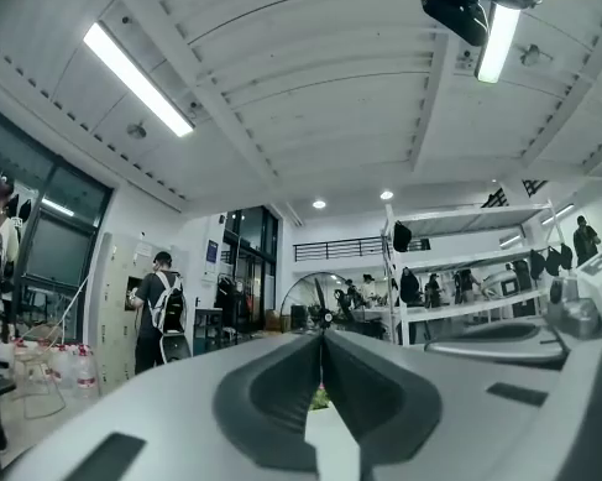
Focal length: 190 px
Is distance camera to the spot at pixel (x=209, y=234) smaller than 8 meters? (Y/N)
Y
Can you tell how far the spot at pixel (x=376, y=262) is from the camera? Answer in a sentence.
The spot at pixel (x=376, y=262) sits 6.91 meters from the camera.
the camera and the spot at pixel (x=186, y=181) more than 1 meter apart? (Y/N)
Y
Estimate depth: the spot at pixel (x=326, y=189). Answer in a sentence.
From the lens, the spot at pixel (x=326, y=189) is about 2.49 meters away.
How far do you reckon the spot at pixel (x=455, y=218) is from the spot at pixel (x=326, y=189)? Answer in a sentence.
As the crow flies, the spot at pixel (x=455, y=218) to the spot at pixel (x=326, y=189) is 1.61 meters.
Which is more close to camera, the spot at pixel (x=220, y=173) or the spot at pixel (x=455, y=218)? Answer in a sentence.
Looking at the spot at pixel (x=220, y=173) and the spot at pixel (x=455, y=218), the camera sits closer to the spot at pixel (x=455, y=218).
